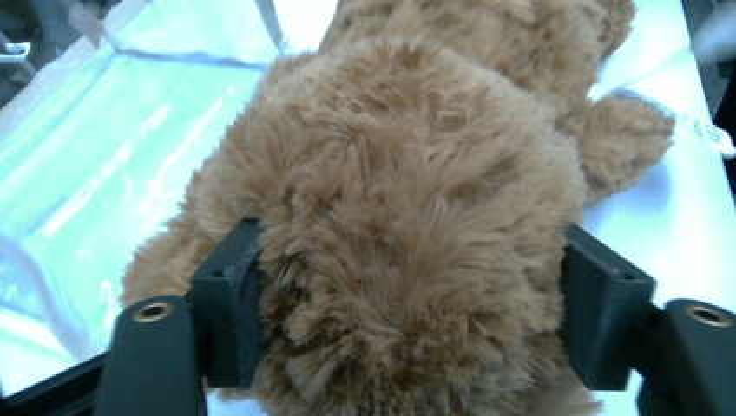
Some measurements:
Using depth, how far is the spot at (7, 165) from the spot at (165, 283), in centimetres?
about 31.3 centimetres
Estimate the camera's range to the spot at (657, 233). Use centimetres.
about 19.1 centimetres
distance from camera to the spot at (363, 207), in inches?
about 3.0 inches
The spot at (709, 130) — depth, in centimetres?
about 22.0 centimetres
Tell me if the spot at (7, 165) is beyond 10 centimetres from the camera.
yes
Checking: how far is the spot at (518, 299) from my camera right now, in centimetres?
about 7.3 centimetres
